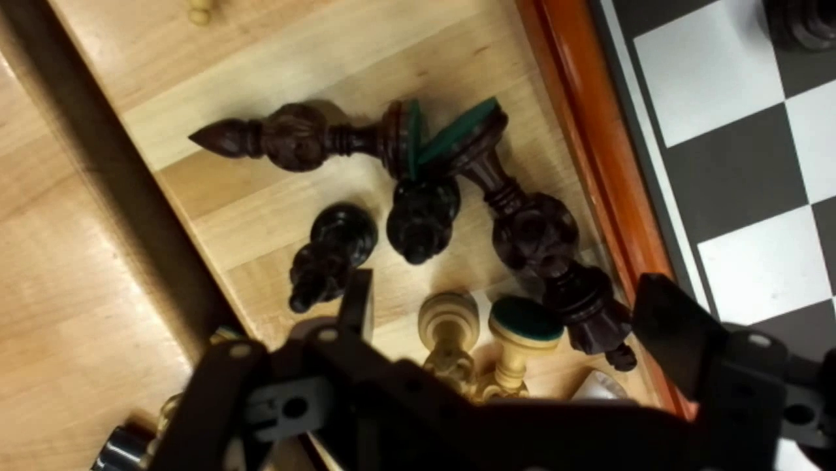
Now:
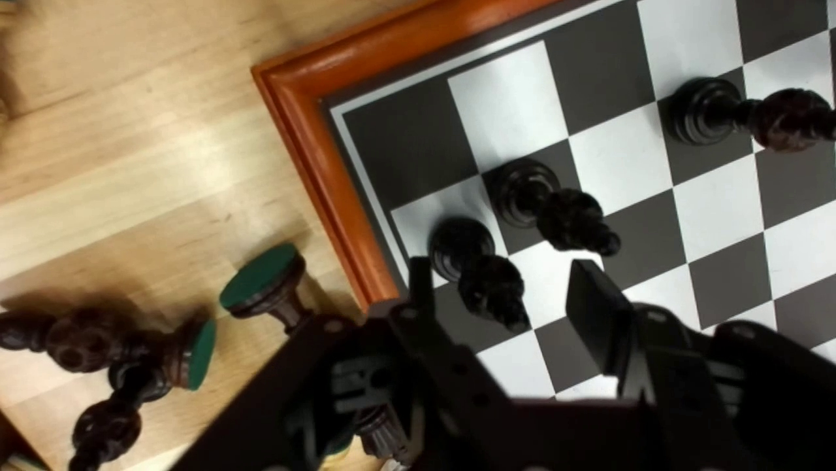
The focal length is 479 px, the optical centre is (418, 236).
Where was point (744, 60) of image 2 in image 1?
out of view
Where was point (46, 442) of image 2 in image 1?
[252, 310]
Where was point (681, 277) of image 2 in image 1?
out of view
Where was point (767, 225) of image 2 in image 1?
out of view
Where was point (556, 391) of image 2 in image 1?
[830, 290]
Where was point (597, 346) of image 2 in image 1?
on the gripper
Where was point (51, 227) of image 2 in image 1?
[267, 82]
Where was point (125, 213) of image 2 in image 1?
[333, 66]
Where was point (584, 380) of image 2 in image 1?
out of view
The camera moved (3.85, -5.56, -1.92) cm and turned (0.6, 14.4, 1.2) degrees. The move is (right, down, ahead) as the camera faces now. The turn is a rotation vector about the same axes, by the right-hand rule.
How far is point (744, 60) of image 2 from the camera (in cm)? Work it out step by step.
Same point in image 1: out of view, so can't triangulate
Depth by eye ≈ 19.9 cm
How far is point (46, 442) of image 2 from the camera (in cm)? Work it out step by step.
Same point in image 1: (252, 310)
Lens distortion: small
With the camera's turn undone = (252, 310) rotated by (-0.6, -14.4, -1.2) degrees = (102, 331)
Disparity in y = 331 - 442 = -111 px
Pixels from centre = 331 - 236 = 95 px
Depth = (focal length * move down - pixels from centre * move ahead) / disparity = (479 * (-5.56) - 95 * (-1.92)) / (-111) = (-2663.24 - (-182.4)) / (-111) = -2480.84 / (-111) = 22.3 cm
